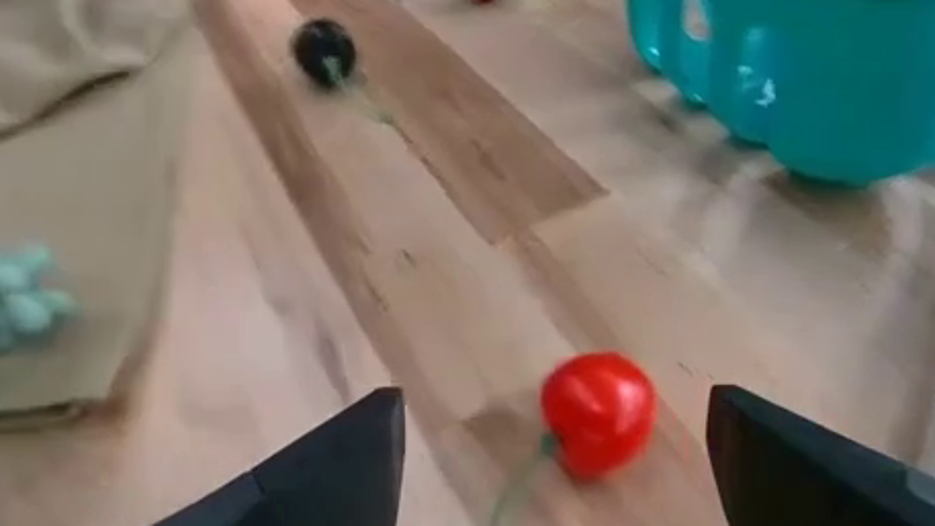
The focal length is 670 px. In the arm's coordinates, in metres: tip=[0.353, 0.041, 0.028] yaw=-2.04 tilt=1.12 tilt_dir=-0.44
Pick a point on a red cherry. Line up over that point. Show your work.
Red cherry: pixel (598, 412)
Going straight down, the gripper lands at: (566, 520)
Gap right in the image: about 0.008 m
Gap up in the image: about 0.013 m
Image right, in the arm's axes = (cos(yaw), sin(yaw)) = (cos(-2.04), sin(-2.04)) = (-0.452, -0.892)
Image up, in the arm's axes = (-sin(yaw), cos(yaw)) = (0.892, -0.452)
Move = gap right * image right + gap up * image up = 0.008 * (-0.452, -0.892) + 0.013 * (0.892, -0.452) = (0.008, -0.013) m
New position = tip + move = (0.353, 0.041) + (0.008, -0.013) = (0.361, 0.028) m
Length of the move = sqrt(0.008^2 + (-0.013)^2) = 0.015 m
Lined up to begin with (within 0.02 m)? 0.015 < 0.02, so yes
